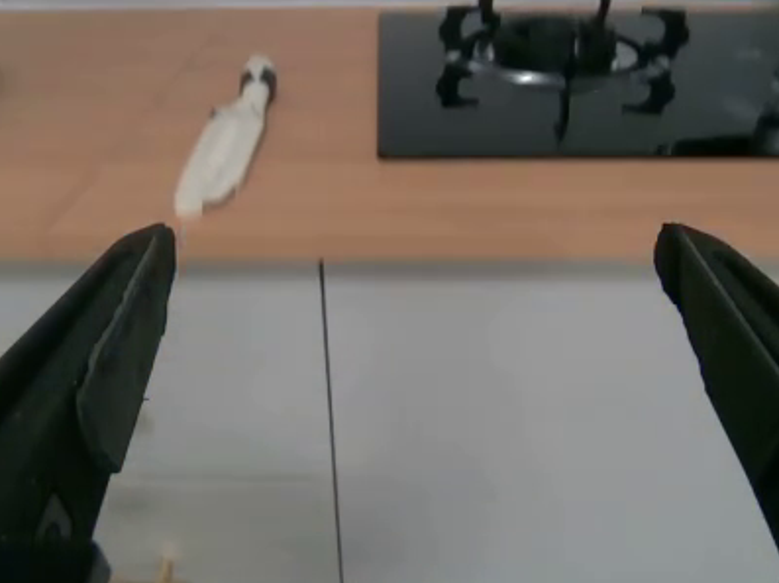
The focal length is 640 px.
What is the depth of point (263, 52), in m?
0.61
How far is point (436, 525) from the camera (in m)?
0.62
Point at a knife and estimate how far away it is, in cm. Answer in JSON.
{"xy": [224, 144], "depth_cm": 42.3}
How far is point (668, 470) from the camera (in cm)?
57.1
